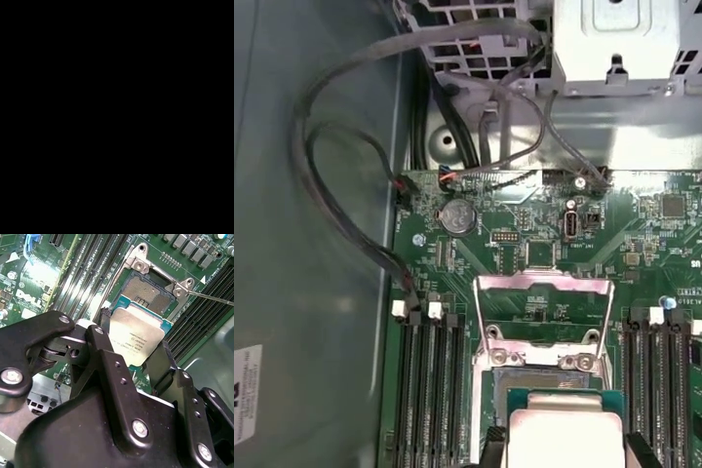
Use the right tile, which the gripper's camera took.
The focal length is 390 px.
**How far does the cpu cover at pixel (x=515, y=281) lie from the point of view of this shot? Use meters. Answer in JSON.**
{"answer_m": 0.170}

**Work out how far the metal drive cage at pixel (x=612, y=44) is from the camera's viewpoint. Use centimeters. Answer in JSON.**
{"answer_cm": 14.4}

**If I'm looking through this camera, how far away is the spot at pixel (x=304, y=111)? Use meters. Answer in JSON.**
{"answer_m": 0.148}

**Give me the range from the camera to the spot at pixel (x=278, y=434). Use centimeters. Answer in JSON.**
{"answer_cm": 14.3}

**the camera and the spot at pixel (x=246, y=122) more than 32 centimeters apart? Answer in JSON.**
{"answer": false}

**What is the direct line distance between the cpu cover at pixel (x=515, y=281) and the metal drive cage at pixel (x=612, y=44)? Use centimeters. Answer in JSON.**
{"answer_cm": 10.4}

